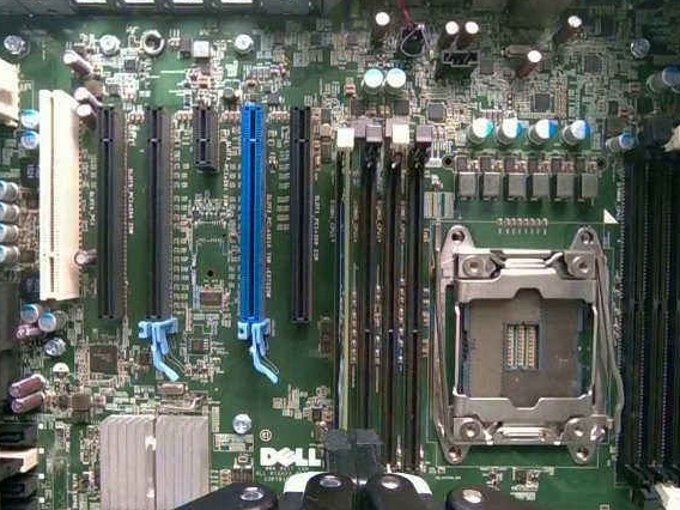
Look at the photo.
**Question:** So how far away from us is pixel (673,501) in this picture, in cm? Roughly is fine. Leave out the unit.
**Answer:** 19

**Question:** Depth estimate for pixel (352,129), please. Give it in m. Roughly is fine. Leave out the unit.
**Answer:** 0.19

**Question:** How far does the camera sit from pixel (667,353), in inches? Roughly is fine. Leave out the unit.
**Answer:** 8

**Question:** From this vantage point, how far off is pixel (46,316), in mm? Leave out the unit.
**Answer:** 194

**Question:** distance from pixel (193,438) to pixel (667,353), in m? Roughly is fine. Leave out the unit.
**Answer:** 0.21

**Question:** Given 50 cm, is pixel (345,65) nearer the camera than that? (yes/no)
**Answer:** yes

